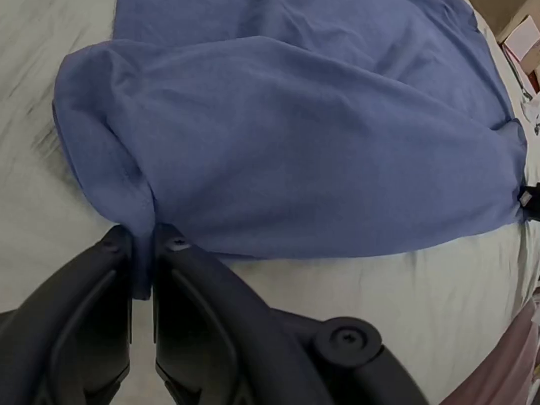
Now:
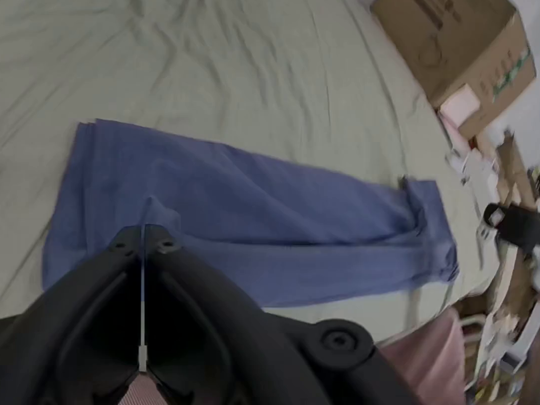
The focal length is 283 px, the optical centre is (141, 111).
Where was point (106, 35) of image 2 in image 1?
[79, 21]
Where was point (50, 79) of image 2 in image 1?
out of view
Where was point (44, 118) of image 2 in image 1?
out of view
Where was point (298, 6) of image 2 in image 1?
out of view
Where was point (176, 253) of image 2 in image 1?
on the gripper
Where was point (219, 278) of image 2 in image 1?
on the gripper
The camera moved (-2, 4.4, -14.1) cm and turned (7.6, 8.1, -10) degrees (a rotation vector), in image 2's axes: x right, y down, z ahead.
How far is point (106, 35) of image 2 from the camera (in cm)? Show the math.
Match in image 1: (79, 21)
Lens distortion: small
Without the rotation = (79, 21) rotated by (-7.6, -8.1, 10) degrees = (52, 45)
Shift in x = 52 - 106 = -54 px
Pixels from centre = 52 - 141 = -89 px
Depth = (focal length * move right - pixels from centre * move ahead) / shift = (283 * (-2) - (-89) * (-14.1)) / (-54) = (-566 - 1254.9) / (-54) = -1820.9 / (-54) = 33.7 cm
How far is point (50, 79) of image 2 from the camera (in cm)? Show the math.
Match in image 1: out of view, so can't triangulate
Estimated depth ~ 27.9 cm
